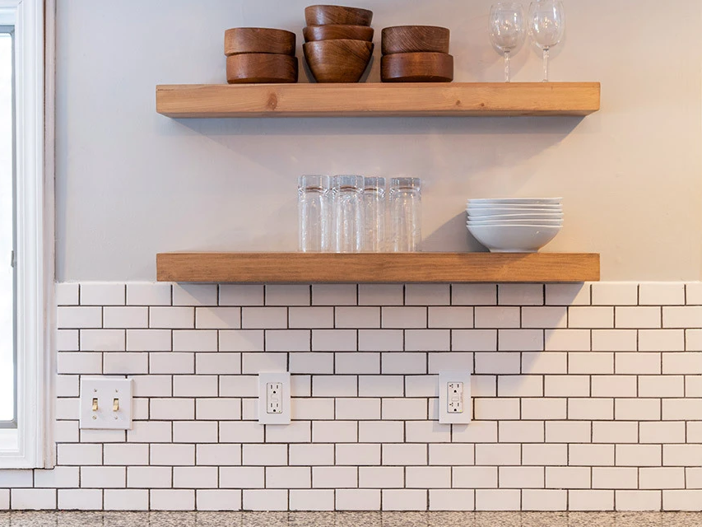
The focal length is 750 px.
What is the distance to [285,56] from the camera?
5.41 feet

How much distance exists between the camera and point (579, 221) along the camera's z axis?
5.60 feet

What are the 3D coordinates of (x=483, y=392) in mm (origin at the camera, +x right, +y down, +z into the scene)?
(302, 293, 1709)

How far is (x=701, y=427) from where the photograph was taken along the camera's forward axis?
1682 millimetres

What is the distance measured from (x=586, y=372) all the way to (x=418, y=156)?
625 mm

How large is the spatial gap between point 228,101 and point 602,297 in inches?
36.9

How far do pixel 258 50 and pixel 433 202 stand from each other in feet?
1.67

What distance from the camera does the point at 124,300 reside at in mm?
1746

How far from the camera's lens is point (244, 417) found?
1.73 m

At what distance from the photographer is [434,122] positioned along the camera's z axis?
5.63 feet

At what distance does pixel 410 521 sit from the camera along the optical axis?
1649 millimetres

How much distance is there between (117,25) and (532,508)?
1456 millimetres

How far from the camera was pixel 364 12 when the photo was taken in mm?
1655

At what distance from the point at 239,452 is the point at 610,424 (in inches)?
33.3

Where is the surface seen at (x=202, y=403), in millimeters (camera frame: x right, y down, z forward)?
(-338, 319, 1739)

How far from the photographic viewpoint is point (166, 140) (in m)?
1.75

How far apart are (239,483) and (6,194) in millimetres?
923

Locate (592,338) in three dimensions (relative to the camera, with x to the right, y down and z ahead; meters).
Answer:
(0.55, 0.17, 1.70)
